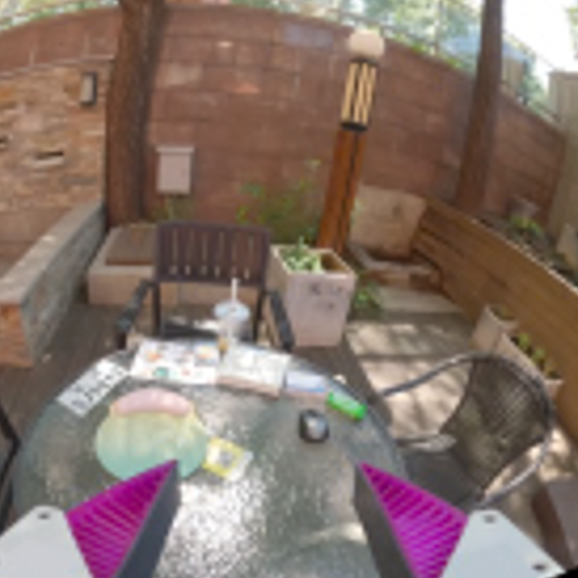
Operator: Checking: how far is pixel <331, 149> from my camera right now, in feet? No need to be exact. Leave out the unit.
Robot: 12
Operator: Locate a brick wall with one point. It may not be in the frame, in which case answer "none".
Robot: <217, 116>
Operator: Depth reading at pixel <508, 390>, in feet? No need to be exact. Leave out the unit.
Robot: 3
